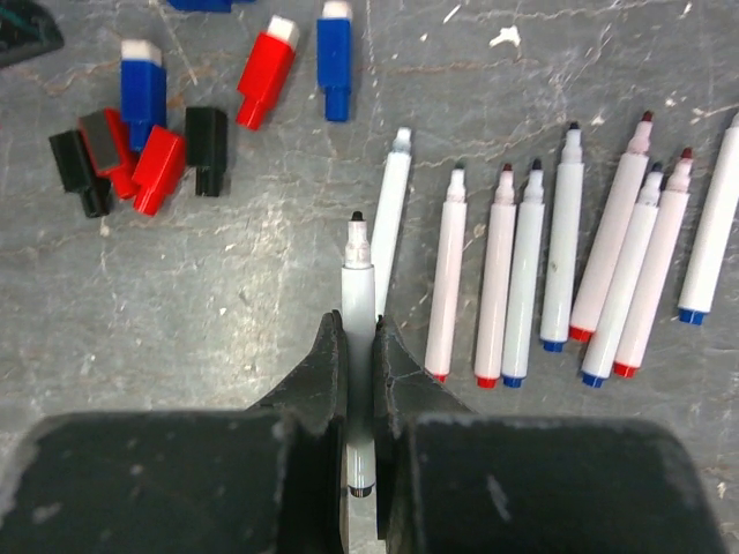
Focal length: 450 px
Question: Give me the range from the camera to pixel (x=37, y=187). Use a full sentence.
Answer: Pixel (x=37, y=187) sits 7.4in from the camera.

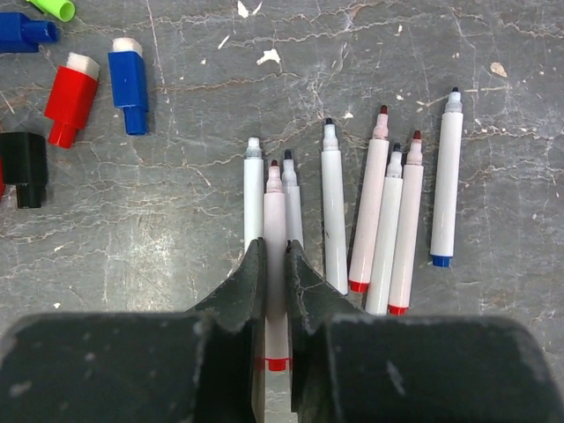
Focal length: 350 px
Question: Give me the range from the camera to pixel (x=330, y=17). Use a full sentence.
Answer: Pixel (x=330, y=17) sits 6.4in from the camera.

